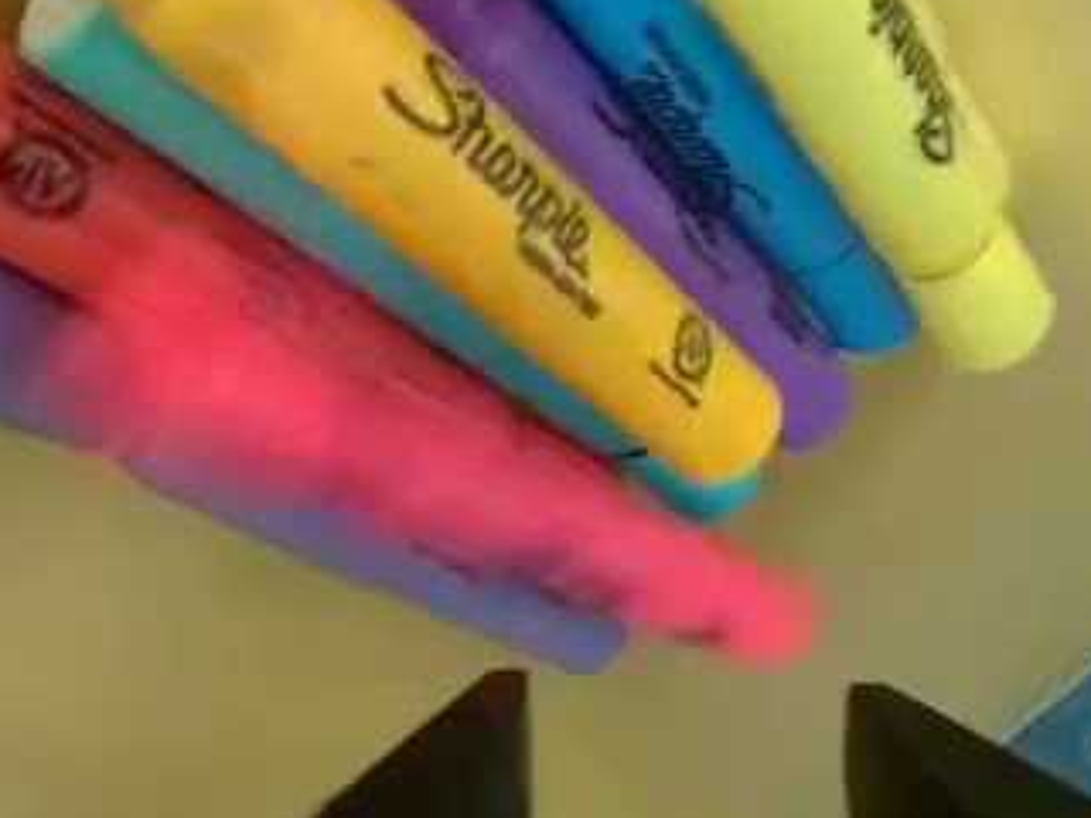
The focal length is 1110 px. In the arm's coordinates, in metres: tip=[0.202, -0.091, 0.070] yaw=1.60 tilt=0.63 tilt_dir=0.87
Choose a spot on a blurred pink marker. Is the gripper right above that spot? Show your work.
Blurred pink marker: at (424, 455)
Spot straight below the gripper: (524, 488)
Offset right in the picture ≈ -0.011 m
Offset up in the picture ≈ 0.009 m
Picture right, in the arm's axes = (cos(yaw), sin(yaw)) = (cos(1.60), sin(1.60)) = (-0.029, 1.000)
Picture up, in the arm's axes = (-sin(yaw), cos(yaw)) = (-1.000, -0.029)
Move = offset right × picture right + offset up × picture up = -0.011 × (-0.029, 1.000) + 0.009 × (-1.000, -0.029) = (-0.009, -0.011) m
Target = tip + move = (0.202, -0.091) + (-0.009, -0.011) = (0.193, -0.102) m
Length of the move = √((-0.009)² + (-0.011)²) = 0.014 m
Lined up (within 0.02 m)? 0.014 < 0.02, so yes
